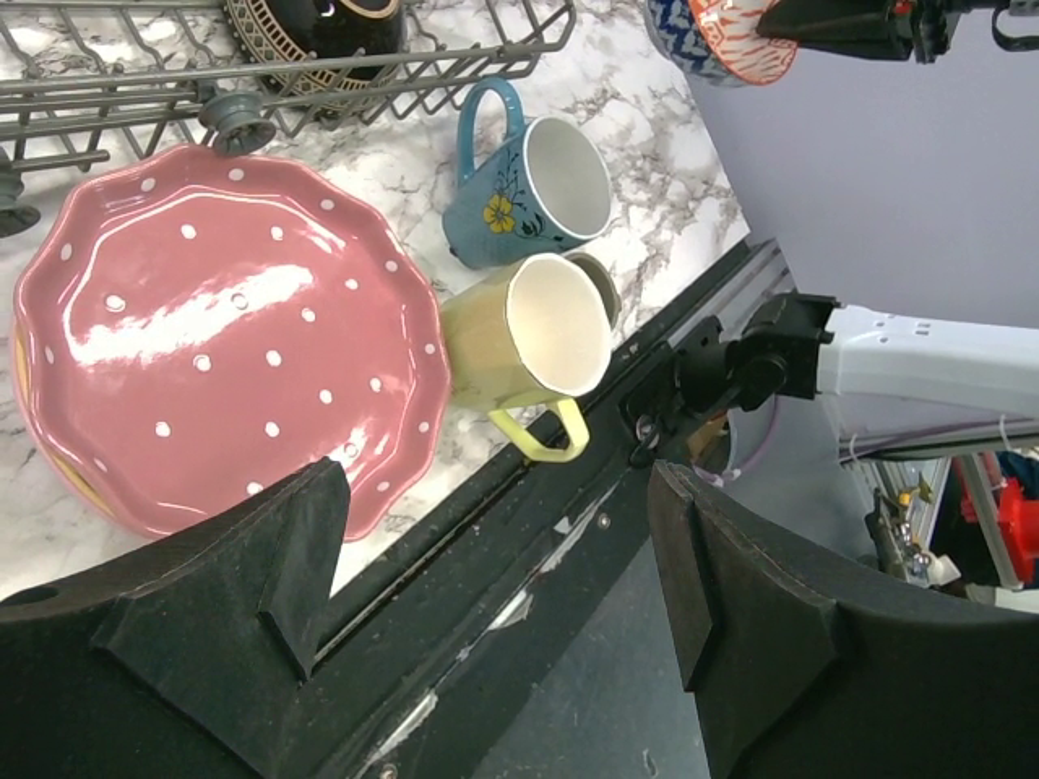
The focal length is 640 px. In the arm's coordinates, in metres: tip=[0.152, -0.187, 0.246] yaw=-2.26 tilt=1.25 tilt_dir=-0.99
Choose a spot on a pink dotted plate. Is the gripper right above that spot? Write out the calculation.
Pink dotted plate: pixel (224, 320)
Where the gripper would land: (203, 524)
Offset right in the image ≈ -0.016 m, ignoring height (the point only appears right of the landing spot because of the viewpoint)
Offset up in the image ≈ 0.092 m
Image right, in the arm's axes = (cos(yaw), sin(yaw)) = (cos(-2.26), sin(-2.26)) = (-0.636, -0.772)
Image up, in the arm's axes = (-sin(yaw), cos(yaw)) = (0.772, -0.636)
Move = offset right × image right + offset up × image up = -0.016 × (-0.636, -0.772) + 0.092 × (0.772, -0.636) = (0.081, -0.046) m
Goal = tip + move = (0.152, -0.187) + (0.081, -0.046) = (0.233, -0.233) m
Length of the move = √(0.081² + (-0.046)²) = 0.093 m
Lined up (within 0.02 m)? 0.093 ≥ 0.02, so no
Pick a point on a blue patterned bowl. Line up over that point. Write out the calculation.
Blue patterned bowl: pixel (672, 31)
Where the gripper would land: (203, 524)
Offset right in the image ≈ 0.156 m
Offset up in the image ≈ 0.266 m
Image right, in the arm's axes = (cos(yaw), sin(yaw)) = (cos(-2.26), sin(-2.26)) = (-0.636, -0.772)
Image up, in the arm's axes = (-sin(yaw), cos(yaw)) = (0.772, -0.636)
Move = offset right × image right + offset up × image up = 0.156 × (-0.636, -0.772) + 0.266 × (0.772, -0.636) = (0.106, -0.290) m
Goal = tip + move = (0.152, -0.187) + (0.106, -0.290) = (0.258, -0.477) m
Length of the move = √(0.106² + (-0.290)²) = 0.309 m
Already lined up (within 0.02 m)? 0.309 ≥ 0.02, so no
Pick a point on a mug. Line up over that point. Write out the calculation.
Mug: pixel (517, 195)
Where the gripper would land: (203, 524)
Offset right in the image ≈ 0.127 m
Offset up in the image ≈ 0.197 m
Image right, in the arm's axes = (cos(yaw), sin(yaw)) = (cos(-2.26), sin(-2.26)) = (-0.636, -0.772)
Image up, in the arm's axes = (-sin(yaw), cos(yaw)) = (0.772, -0.636)
Move = offset right × image right + offset up × image up = 0.127 × (-0.636, -0.772) + 0.197 × (0.772, -0.636) = (0.071, -0.223) m
Goal = tip + move = (0.152, -0.187) + (0.071, -0.223) = (0.223, -0.410) m
Length of the move = √(0.071² + (-0.223)²) = 0.234 m
Already lined up (within 0.02 m)? 0.234 ≥ 0.02, so no
